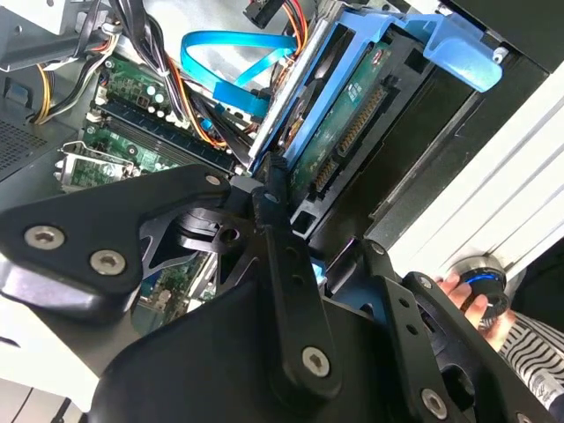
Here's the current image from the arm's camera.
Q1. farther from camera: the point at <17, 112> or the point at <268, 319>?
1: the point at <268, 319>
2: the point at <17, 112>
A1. 2: the point at <17, 112>

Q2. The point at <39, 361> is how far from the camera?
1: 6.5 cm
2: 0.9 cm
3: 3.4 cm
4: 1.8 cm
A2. 1: 6.5 cm

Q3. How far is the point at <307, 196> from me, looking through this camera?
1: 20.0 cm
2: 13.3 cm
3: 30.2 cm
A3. 2: 13.3 cm

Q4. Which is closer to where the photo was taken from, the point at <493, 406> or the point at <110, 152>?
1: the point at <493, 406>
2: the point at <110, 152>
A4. 1: the point at <493, 406>

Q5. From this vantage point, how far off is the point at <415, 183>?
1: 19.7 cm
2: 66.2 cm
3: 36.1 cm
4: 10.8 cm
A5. 1: 19.7 cm

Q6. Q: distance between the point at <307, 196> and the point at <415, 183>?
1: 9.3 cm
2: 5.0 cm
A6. 1: 9.3 cm

